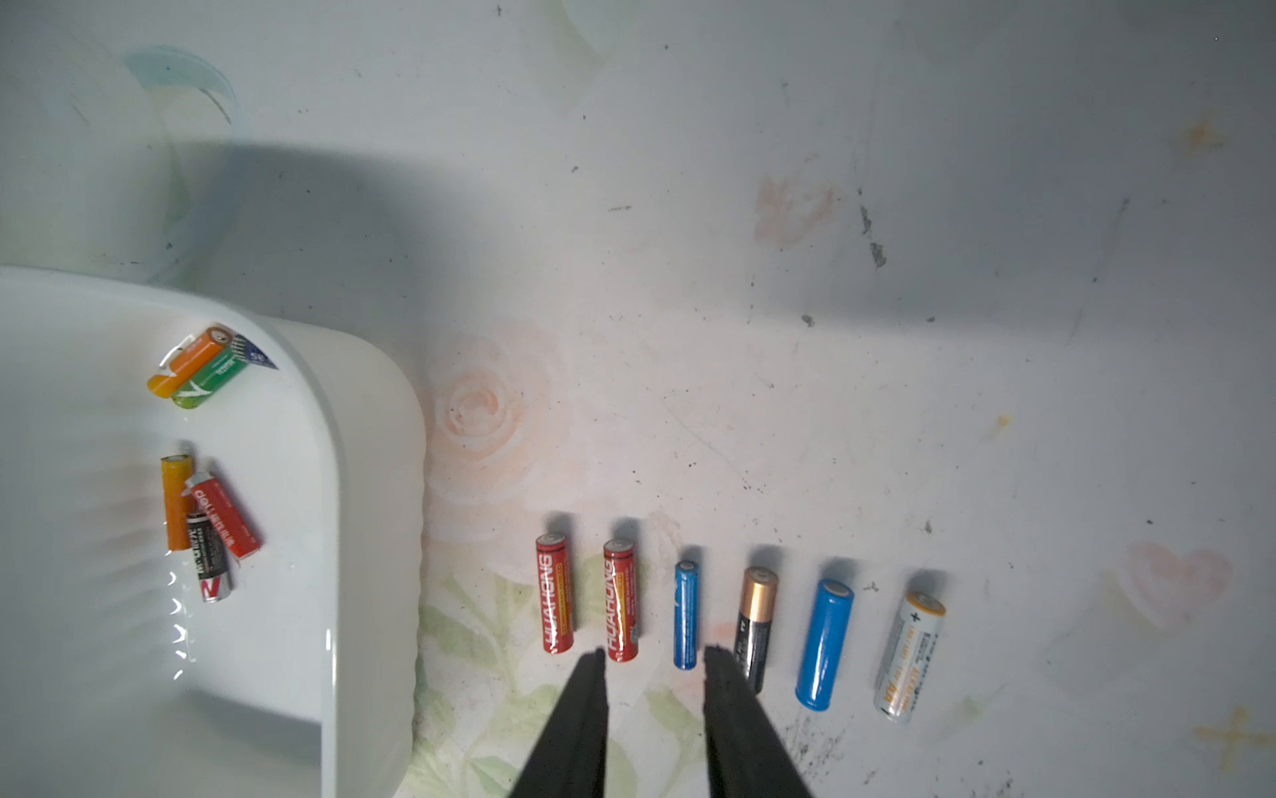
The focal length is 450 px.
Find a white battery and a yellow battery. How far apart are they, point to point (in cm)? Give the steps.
White battery: at (919, 619), depth ≈ 17.3 cm
Yellow battery: at (175, 467), depth ≈ 21.2 cm
Offset across the image ≈ 33.3 cm
Depth offset = 21.2 − 17.3 = 3.9 cm
Distance = √(offset across the image² + depth offset²) = √(33.3² + 3.9²) = 33.5 cm
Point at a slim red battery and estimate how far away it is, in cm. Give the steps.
Pixel: (618, 550)
Opposite edges: (619, 538), (623, 661)
Size in the image = √((623 − 619)² + (661 − 538)²) = 123 px
Physical size ≈ 5.0 cm
Distance from the camera = focal length × physical size / size in the image = 450 × 5.0 / 123 = 18.3 cm
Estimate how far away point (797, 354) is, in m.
0.177
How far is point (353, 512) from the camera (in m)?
0.147
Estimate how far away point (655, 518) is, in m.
0.195
